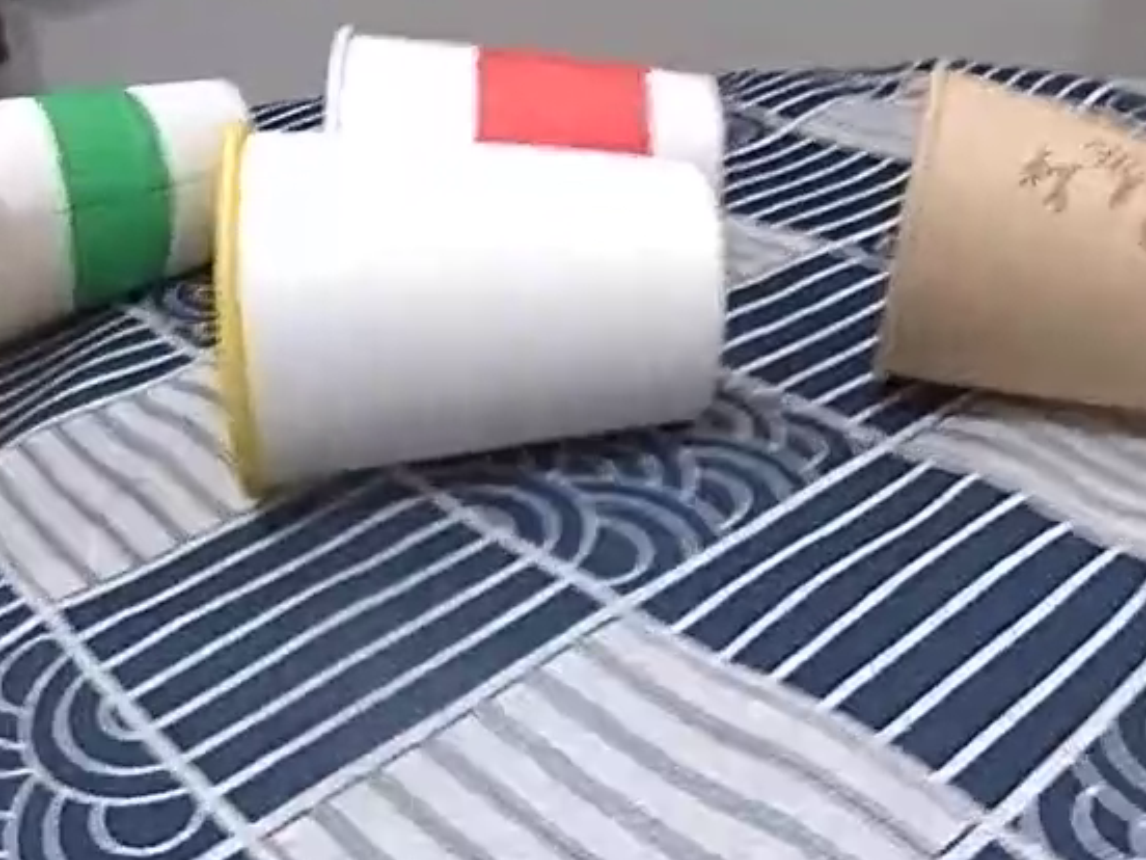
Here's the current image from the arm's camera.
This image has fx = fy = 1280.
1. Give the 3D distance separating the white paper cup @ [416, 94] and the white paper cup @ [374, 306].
Around 0.079 m.
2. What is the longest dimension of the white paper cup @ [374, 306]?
Around 0.091 m.
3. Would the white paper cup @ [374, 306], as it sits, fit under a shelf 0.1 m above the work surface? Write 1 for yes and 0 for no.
1
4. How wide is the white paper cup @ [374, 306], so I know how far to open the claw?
Around 0.057 m.
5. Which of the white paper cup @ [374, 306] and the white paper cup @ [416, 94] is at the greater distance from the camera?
The white paper cup @ [416, 94].
